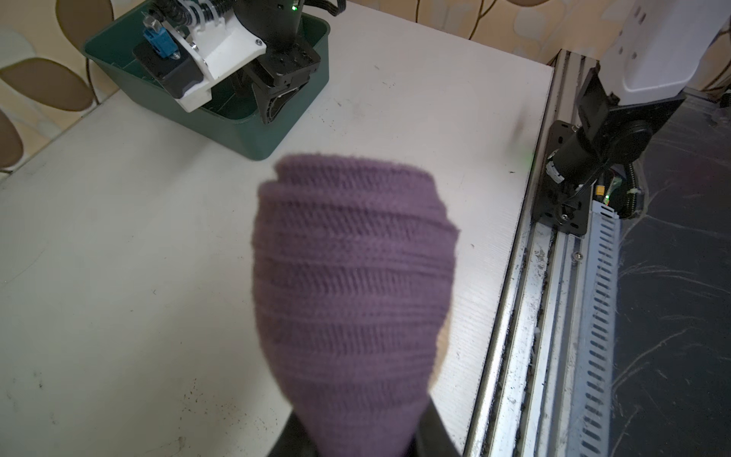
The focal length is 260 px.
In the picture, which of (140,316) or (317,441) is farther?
(140,316)

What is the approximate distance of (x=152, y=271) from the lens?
32.2 cm

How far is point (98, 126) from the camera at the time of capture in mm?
417

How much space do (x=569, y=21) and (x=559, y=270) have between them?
1.613 feet

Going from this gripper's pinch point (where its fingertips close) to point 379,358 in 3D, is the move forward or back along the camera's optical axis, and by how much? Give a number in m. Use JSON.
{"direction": "back", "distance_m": 0.041}

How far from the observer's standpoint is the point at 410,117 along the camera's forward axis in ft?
1.449

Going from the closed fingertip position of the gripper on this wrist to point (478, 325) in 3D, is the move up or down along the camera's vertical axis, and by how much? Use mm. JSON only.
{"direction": "down", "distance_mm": 59}

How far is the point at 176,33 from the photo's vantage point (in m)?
0.210

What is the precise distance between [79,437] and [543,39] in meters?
0.920

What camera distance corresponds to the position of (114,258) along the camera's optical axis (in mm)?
328

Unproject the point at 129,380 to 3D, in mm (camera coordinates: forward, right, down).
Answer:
(274, -255, 154)

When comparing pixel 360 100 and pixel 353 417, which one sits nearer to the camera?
pixel 353 417

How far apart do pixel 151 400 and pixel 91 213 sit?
0.260 metres

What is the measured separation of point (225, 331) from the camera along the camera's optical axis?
0.971 ft

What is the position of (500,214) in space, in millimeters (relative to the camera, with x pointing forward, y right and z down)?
(369, 195, -19)

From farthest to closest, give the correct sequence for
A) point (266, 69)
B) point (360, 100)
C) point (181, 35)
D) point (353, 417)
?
point (360, 100) → point (266, 69) → point (181, 35) → point (353, 417)

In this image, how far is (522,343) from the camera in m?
0.298

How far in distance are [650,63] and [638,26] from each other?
1.29 inches

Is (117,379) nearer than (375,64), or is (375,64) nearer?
(117,379)

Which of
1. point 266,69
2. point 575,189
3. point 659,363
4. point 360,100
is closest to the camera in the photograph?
point 266,69

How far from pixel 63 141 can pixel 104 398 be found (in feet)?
1.256

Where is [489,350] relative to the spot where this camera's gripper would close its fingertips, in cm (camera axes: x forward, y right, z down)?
(20.6, 14.6, 8.4)

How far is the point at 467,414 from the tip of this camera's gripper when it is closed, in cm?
24.7

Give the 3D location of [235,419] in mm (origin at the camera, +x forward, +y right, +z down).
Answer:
(263, -134, 184)

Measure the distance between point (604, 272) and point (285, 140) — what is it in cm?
48.8

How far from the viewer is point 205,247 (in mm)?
337

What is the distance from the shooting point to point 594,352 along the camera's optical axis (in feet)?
0.967
